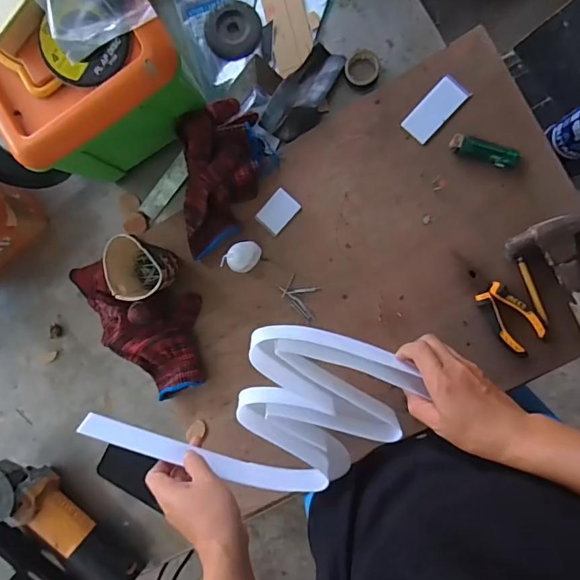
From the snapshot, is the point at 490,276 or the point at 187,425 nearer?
the point at 490,276

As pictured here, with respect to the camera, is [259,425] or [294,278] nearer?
[259,425]

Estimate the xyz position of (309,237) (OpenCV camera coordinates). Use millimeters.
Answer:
(25, -70, 633)

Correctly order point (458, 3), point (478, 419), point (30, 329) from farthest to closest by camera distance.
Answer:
point (458, 3) > point (30, 329) > point (478, 419)

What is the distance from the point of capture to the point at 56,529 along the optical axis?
0.661m

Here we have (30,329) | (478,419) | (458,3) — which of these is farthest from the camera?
(458,3)

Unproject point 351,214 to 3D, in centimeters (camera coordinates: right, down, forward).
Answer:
(7.9, -9.9, 62.1)

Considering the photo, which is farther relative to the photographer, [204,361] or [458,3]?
[458,3]

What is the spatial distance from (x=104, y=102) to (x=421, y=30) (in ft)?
1.329

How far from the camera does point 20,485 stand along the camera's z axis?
640 millimetres

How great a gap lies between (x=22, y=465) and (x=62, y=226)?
36.7 centimetres

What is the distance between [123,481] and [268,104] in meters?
0.573

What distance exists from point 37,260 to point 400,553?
2.099 feet

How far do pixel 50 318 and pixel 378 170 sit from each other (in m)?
0.522

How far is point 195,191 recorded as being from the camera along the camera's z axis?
0.631 m

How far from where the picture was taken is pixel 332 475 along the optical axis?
0.584m

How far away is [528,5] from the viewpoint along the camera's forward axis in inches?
47.74

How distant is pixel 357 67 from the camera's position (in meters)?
0.626

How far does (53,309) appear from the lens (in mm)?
705

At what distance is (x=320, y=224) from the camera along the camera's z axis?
62.8 cm

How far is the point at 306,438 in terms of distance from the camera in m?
0.558

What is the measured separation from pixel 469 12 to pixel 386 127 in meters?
0.912

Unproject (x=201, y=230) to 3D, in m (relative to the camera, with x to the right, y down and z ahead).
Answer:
(-0.118, -0.078, 0.630)
